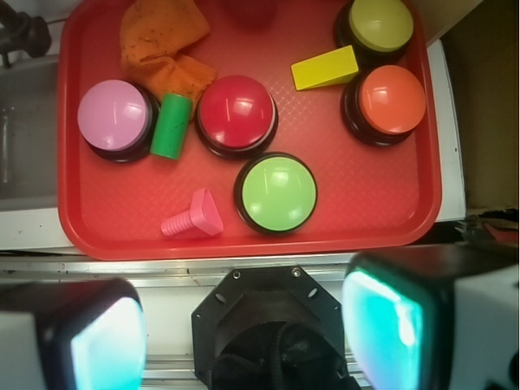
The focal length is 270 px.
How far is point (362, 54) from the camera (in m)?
0.284
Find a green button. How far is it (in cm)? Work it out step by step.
Position in the image: (278, 193)
Edges: (275, 153), (275, 233)
Apparent size = 233 - 153 = 80 px
Physical size ≈ 7.9 cm
Distance = focal length × physical size / apparent size = 270 × 7.9 / 80 = 26.7 cm
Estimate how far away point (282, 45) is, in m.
0.299
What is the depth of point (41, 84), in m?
0.291
